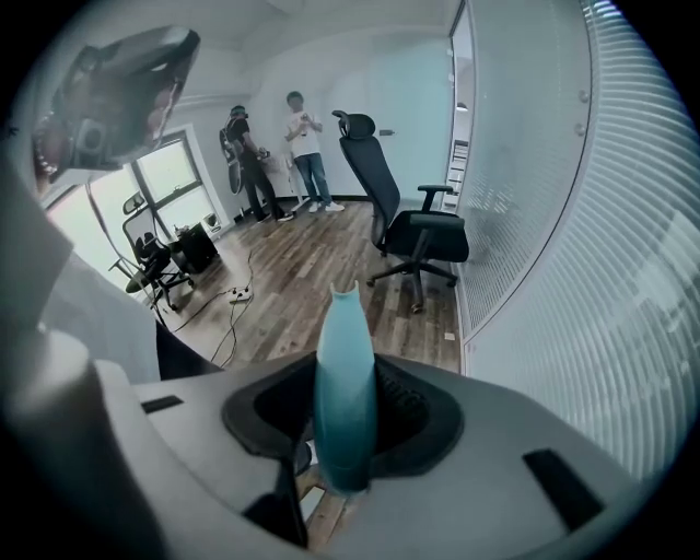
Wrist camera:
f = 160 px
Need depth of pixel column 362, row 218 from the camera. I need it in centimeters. 218.8 centimeters
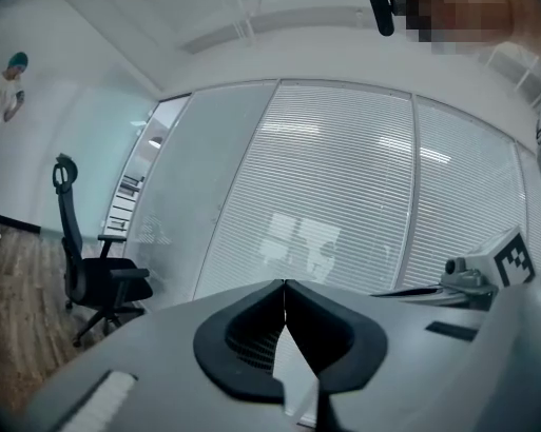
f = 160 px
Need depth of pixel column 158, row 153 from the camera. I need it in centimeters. 149.9 centimeters
